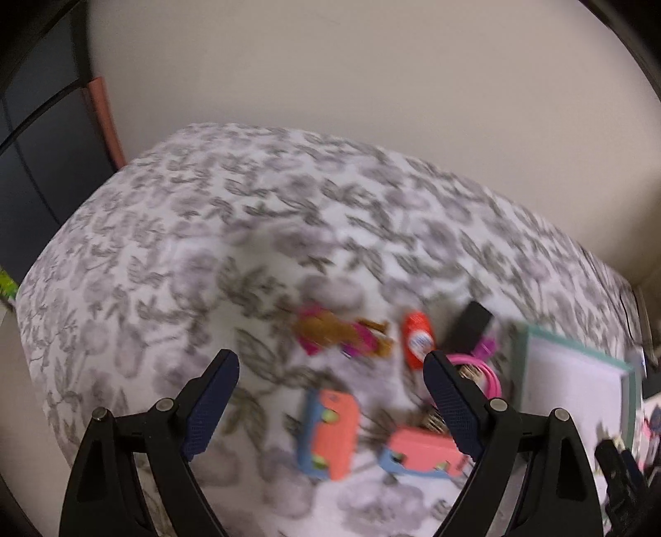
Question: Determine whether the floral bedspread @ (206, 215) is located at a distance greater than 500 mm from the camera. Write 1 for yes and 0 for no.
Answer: 0

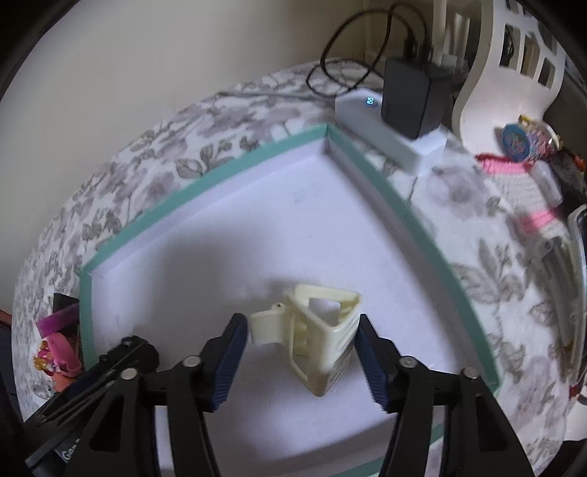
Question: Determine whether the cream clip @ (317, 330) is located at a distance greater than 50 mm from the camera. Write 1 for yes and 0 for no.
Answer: 1

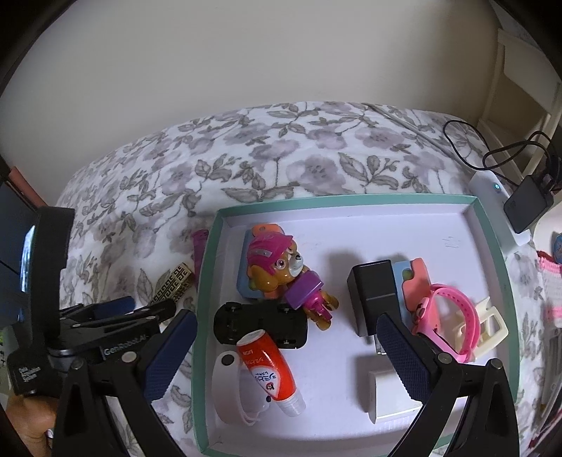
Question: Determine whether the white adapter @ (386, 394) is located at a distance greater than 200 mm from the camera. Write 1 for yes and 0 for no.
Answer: 0

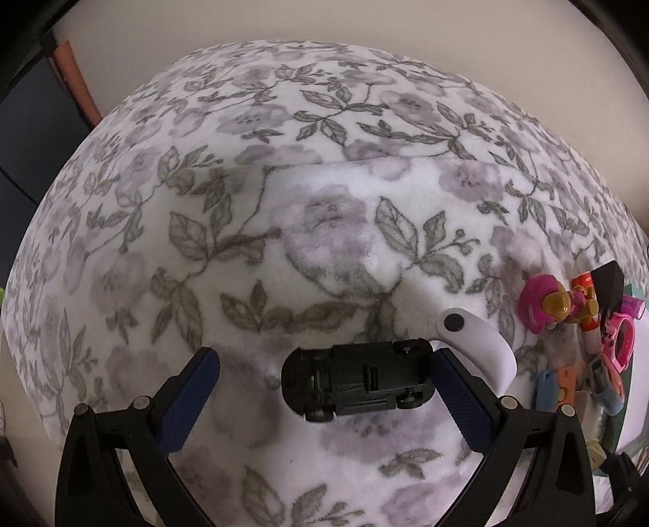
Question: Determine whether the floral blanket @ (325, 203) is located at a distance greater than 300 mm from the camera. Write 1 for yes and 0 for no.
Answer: 0

